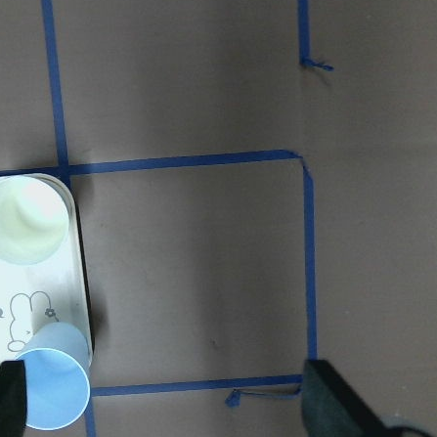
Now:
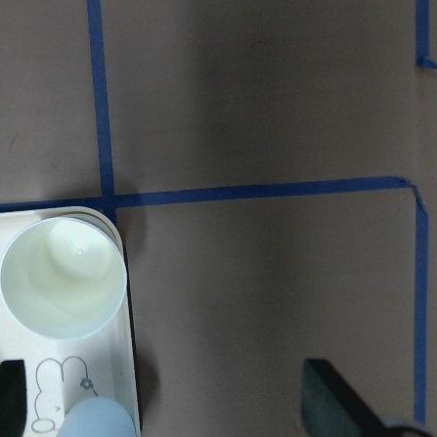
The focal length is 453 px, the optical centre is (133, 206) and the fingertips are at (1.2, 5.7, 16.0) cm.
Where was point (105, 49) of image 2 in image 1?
[58, 51]
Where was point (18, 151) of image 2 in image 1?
out of view
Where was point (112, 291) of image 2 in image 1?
[67, 238]
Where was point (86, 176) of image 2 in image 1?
[46, 150]
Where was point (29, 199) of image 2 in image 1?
[2, 169]
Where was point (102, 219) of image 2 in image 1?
[58, 184]
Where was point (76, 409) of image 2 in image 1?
[42, 331]
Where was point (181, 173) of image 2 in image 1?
[119, 148]
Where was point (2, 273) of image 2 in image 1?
out of view
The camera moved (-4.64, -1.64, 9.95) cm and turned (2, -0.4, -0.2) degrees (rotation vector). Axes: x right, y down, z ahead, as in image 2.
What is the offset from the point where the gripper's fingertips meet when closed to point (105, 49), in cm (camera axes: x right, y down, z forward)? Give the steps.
In image 1: (58, 51)
Lens distortion: small
Corrected for the turn = (58, 51) rotated by (-2, 0.4, 0.2) degrees = (63, 68)
Disparity in x = 63 − 105 = -42 px
Pixels from centre = 63 − 133 = -70 px
Depth = (focal length × move right − pixels from centre × move ahead) ÷ disparity = (453 × (-4.64) − (-70) × 9.95) ÷ (-42) = (-2101.92 − (-696.5)) ÷ (-42) = -1405.42 ÷ (-42) = 33.5 cm
Right of the camera = (x − centre x) × depth ÷ focal length = (105 − 133) × 33.5 ÷ 453 = -2.1 cm
Down from the camera = (y − centre y) × depth ÷ focal length = (49 − 206) × 33.5 ÷ 453 = -11.6 cm
Offset = (right, down, depth) − fingertips = (-2.1, -11.6, 33.5) − (1.2, 5.7, 16.0) = (-3.3, -17.3, 17.5) cm
Is that point where the fingertips would close? no
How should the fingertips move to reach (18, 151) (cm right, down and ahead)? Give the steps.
In image 1: out of view, so can't triangulate
Estimated depth ≈ 34.7 cm
Right of the camera = (x − centre x) × depth ÷ focal length = (18 − 133) × 34.7 ÷ 453 = -8.8 cm
Down from the camera = (y − centre y) × depth ÷ focal length = (151 − 206) × 34.7 ÷ 453 = -4.2 cm
Offset = (right, down, depth) − fingertips = (-8.8, -4.2, 34.7) − (1.2, 5.7, 16.0) = (-10.0, -9.9, 18.7) cm
Is that point where the fingertips would close? no
